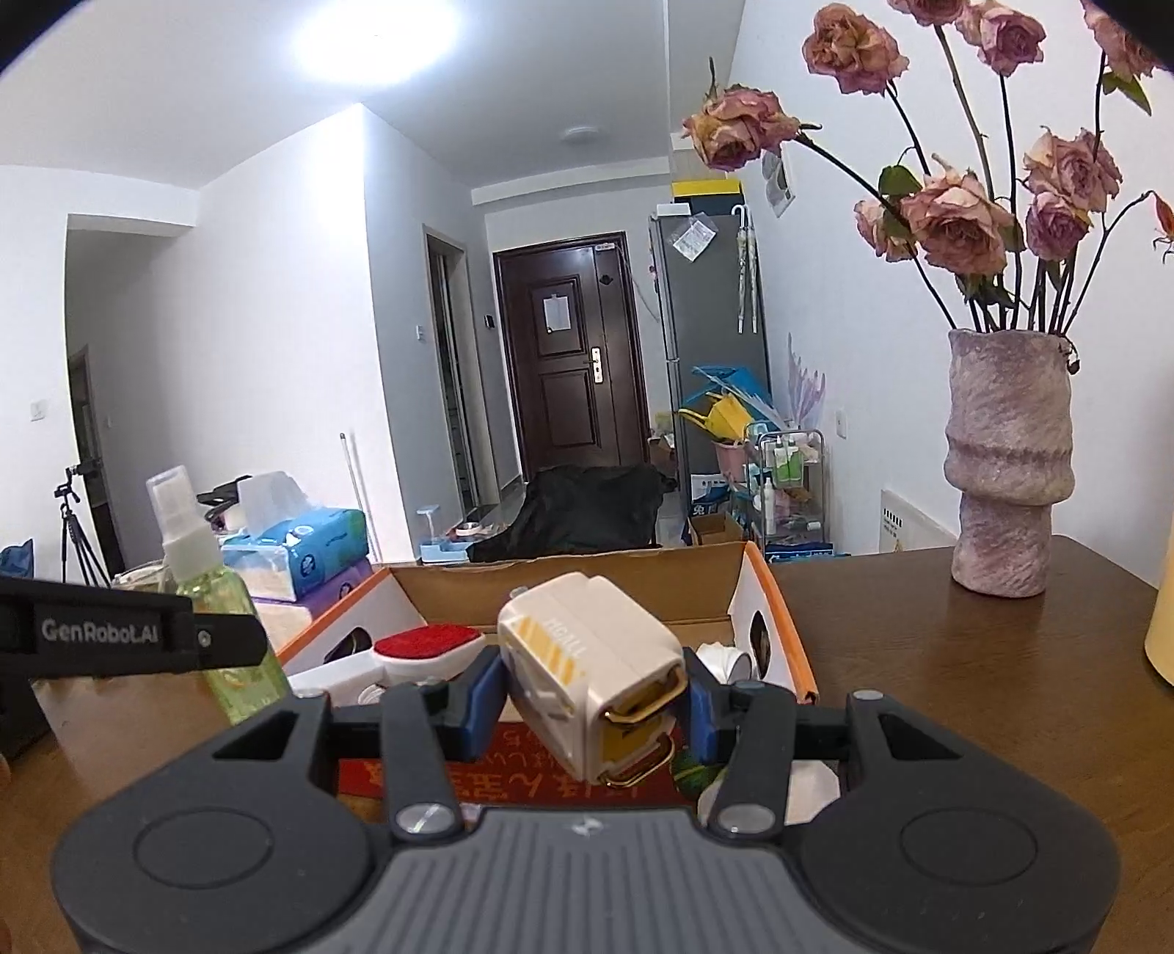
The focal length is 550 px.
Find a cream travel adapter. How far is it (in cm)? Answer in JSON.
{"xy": [588, 665], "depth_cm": 11.7}
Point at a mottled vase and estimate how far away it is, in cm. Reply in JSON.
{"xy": [1010, 456], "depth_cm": 36.2}
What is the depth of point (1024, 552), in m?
0.38
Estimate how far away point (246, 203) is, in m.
2.38
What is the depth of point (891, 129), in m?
0.84
